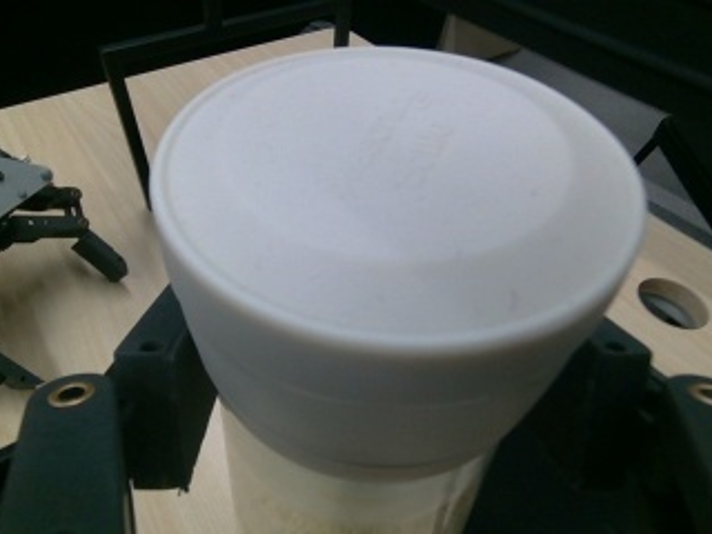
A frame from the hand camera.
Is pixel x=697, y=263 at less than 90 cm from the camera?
Yes
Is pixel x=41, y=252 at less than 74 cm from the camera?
Yes
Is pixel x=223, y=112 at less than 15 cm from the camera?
Yes
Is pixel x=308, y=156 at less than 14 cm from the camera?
Yes
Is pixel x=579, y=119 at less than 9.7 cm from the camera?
Yes
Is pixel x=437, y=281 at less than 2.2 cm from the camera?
No
